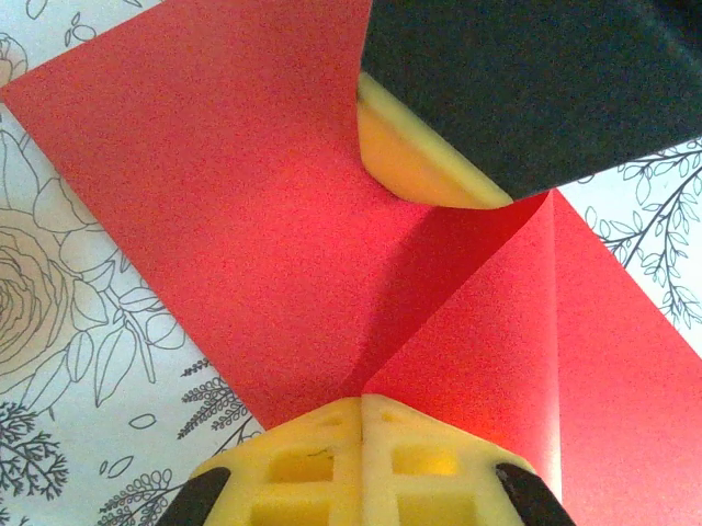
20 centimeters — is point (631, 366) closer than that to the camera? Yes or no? Yes.
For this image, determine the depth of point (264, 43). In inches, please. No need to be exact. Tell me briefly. The range from the camera to point (264, 43) is 5 inches.
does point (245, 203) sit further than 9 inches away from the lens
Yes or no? No.
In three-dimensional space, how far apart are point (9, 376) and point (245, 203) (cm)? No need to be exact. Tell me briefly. The 3D distance between point (9, 376) and point (245, 203) comes to 6 centimeters.
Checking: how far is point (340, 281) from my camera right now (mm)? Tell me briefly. The camera is separated from point (340, 281) by 106 millimeters.
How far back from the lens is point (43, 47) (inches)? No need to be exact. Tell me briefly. The camera sees point (43, 47) at a depth of 4 inches.
